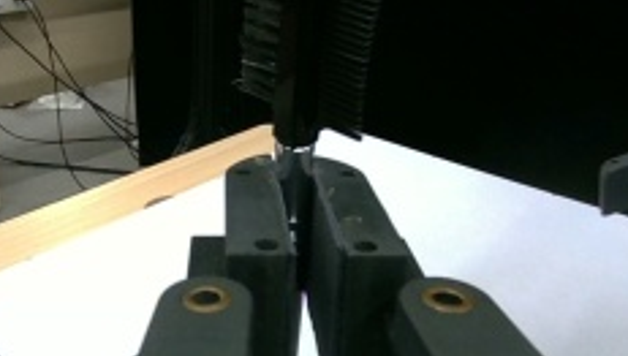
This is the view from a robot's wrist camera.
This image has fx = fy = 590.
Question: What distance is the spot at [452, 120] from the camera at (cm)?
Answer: 125 cm

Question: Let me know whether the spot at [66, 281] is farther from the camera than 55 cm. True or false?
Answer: false

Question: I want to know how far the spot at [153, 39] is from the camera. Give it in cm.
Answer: 140 cm

